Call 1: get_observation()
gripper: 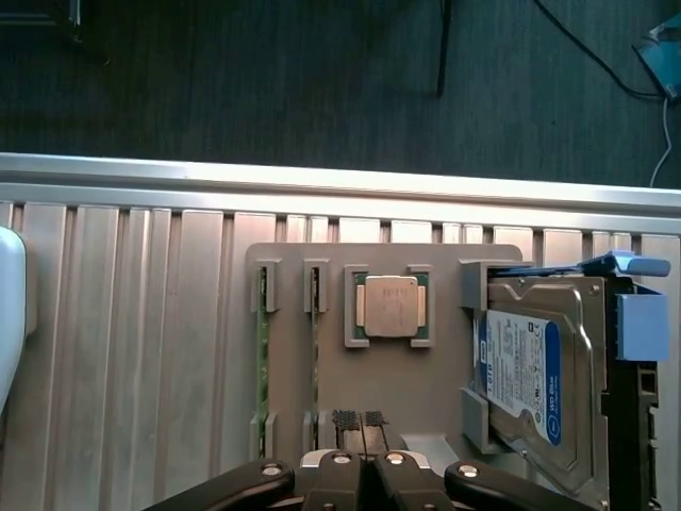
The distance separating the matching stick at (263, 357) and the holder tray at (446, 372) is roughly 14 cm.
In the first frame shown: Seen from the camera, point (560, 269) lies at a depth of 20 cm.
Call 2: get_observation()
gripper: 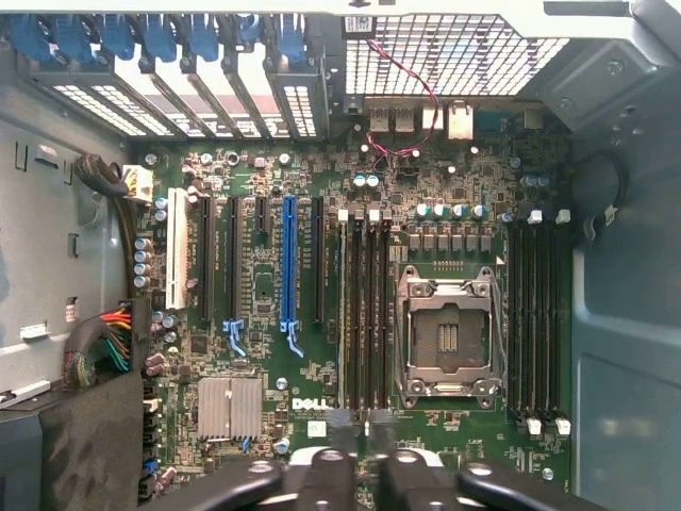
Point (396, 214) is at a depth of 31 cm.
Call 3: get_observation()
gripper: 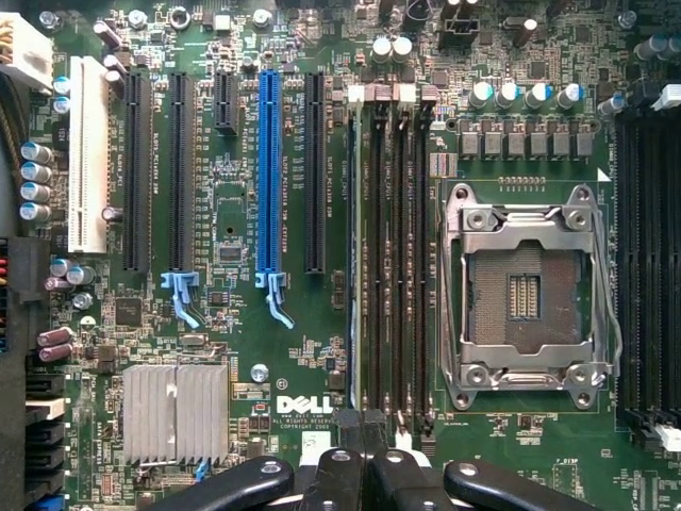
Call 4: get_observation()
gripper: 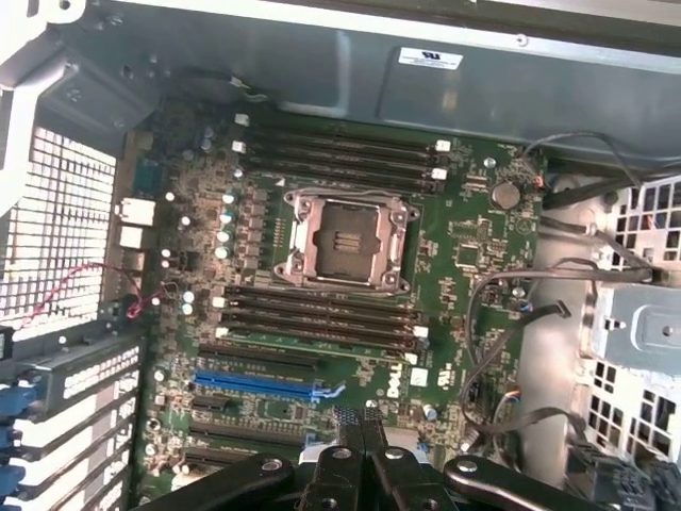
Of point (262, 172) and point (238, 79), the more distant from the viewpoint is point (262, 172).
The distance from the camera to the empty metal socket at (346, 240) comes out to 32 cm.
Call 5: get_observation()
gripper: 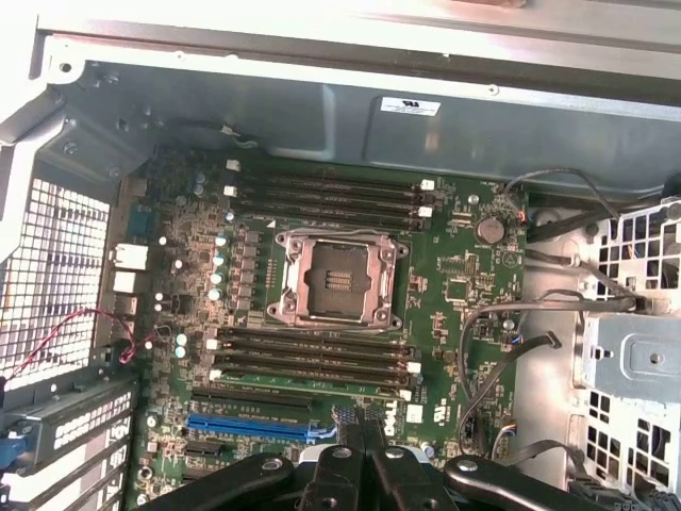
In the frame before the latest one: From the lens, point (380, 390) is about 32 cm away.
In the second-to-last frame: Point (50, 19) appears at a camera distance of 17 cm.
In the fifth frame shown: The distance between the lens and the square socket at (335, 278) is 32 cm.
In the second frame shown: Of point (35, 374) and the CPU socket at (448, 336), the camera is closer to point (35, 374).
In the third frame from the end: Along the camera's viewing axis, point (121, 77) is 19 cm out.
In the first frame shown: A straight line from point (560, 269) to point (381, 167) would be 103 cm long.
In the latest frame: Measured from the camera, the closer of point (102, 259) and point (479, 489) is point (479, 489).
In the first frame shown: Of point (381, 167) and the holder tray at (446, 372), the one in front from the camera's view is the holder tray at (446, 372).
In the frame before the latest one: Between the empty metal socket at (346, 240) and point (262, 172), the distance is 8 cm.
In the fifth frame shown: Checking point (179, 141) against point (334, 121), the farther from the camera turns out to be point (179, 141).
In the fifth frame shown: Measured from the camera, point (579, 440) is 33 cm away.
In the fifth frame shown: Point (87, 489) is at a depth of 26 cm.
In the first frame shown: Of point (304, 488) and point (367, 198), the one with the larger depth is point (367, 198).
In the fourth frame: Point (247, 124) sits 31 cm from the camera.
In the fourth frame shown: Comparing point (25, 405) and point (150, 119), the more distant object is point (150, 119).
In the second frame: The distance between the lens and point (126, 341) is 29 cm.
